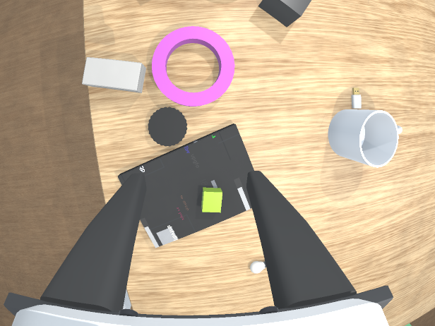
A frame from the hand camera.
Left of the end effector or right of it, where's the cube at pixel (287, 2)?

From what I can see, right.

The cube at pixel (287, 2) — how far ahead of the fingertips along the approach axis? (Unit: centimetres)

25.9cm along the approach axis.

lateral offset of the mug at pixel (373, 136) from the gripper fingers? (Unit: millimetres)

Should be 297mm right.

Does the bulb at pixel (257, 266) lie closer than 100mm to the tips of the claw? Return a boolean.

false

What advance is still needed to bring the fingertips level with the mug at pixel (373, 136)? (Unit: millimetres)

222mm more.

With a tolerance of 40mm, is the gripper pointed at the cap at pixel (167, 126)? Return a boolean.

false

